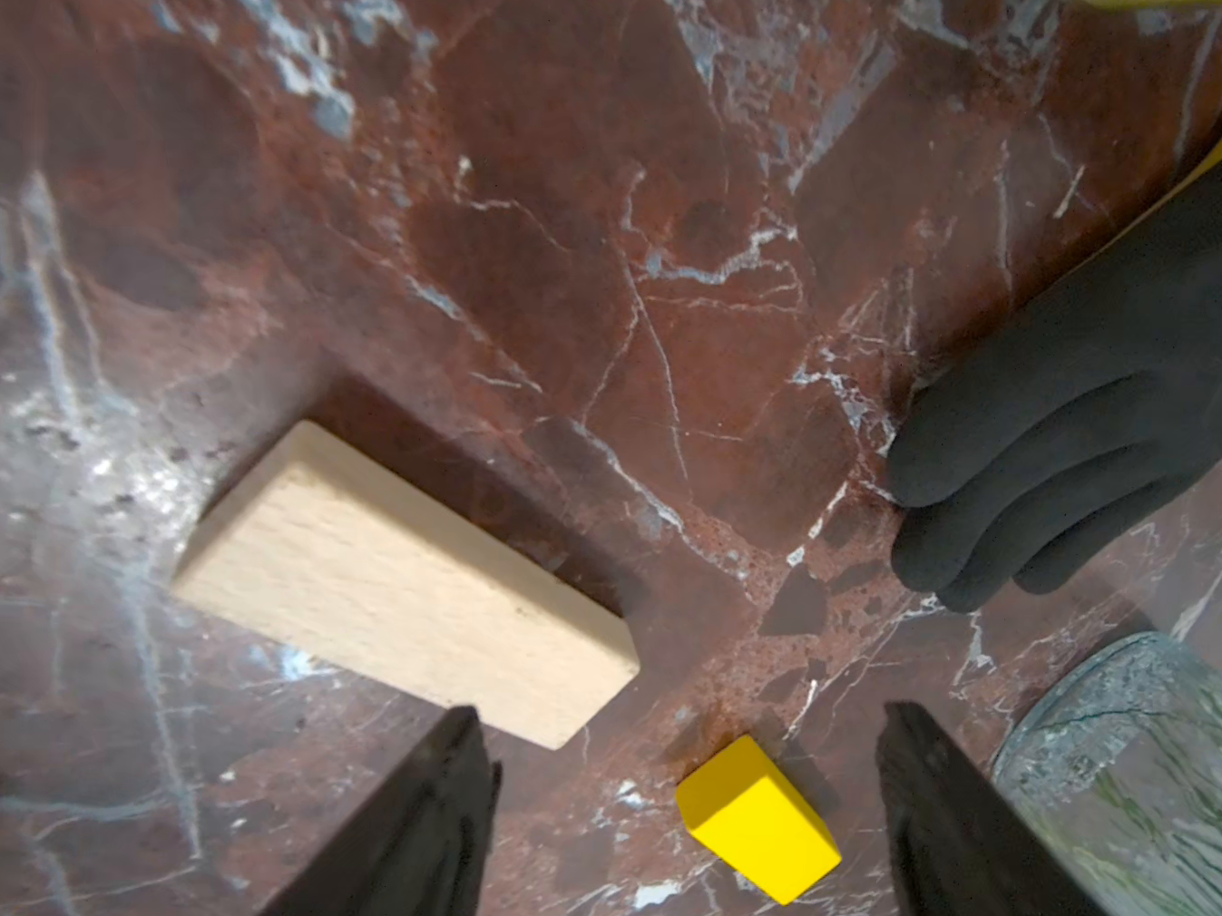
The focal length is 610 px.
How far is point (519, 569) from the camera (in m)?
0.130
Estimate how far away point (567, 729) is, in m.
0.146
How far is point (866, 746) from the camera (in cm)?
24.2
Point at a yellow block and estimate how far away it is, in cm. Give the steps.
Position in the image: (751, 818)
Edges: (720, 856), (797, 791)
Span in the image = sqrt((797 - 720)^2 + (856 - 791)^2) = 101 px
True span: about 3.2 cm
Distance from the camera = focal length * true span / span in the image = 610 * 3.2 / 101 = 19.3 cm
